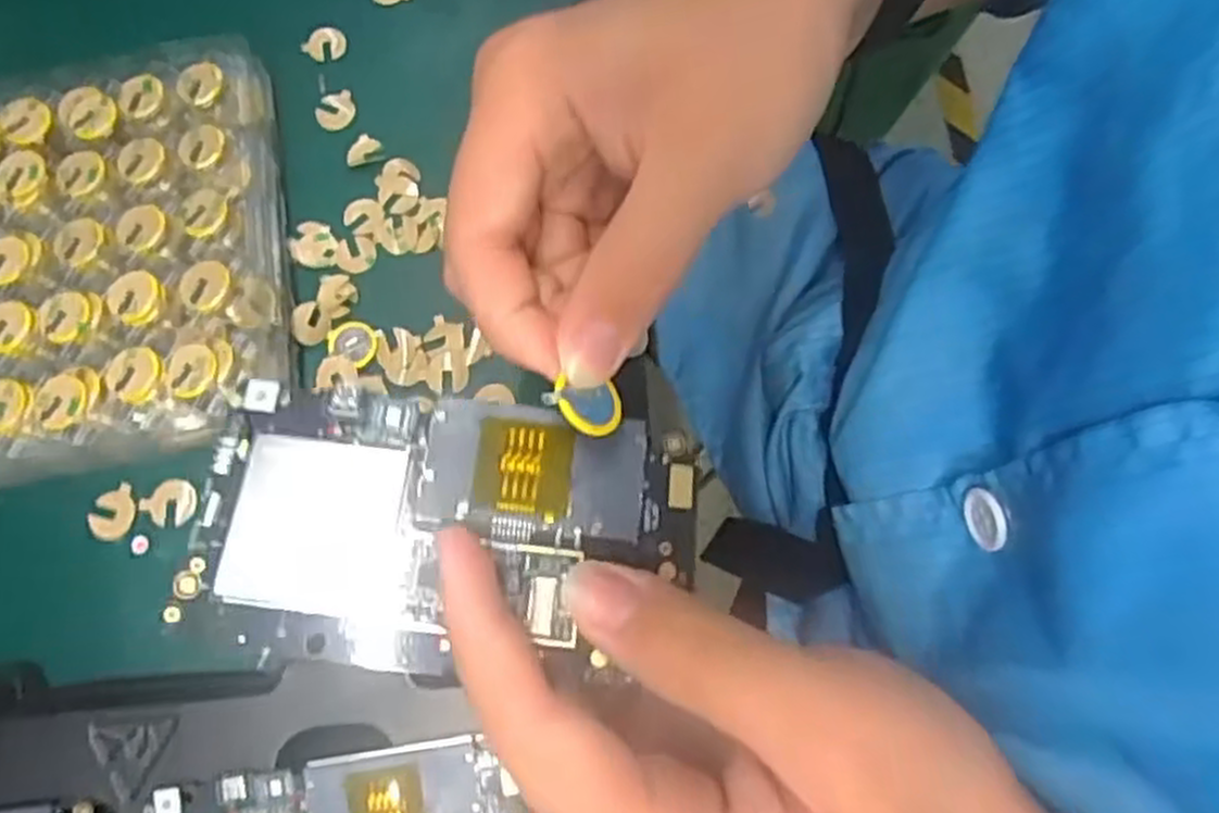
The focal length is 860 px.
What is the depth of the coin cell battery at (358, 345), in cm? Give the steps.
Opposite edges: (327, 342), (381, 342)
Real size: about 2.3 cm
Size in the image = 381 - 327 = 54 px
Depth = focal length * real size / size in the image = 860 * 2.3 / 54 = 36.6 cm
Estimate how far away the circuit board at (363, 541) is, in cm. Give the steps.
Opposite edges: (193, 538), (698, 512)
Real size: about 12.9 cm
Size in the image = sqrt((698 - 193)^2 + (538 - 512)^2) = 506 px
Depth = focal length * real size / size in the image = 860 * 12.9 / 506 = 21.9 cm
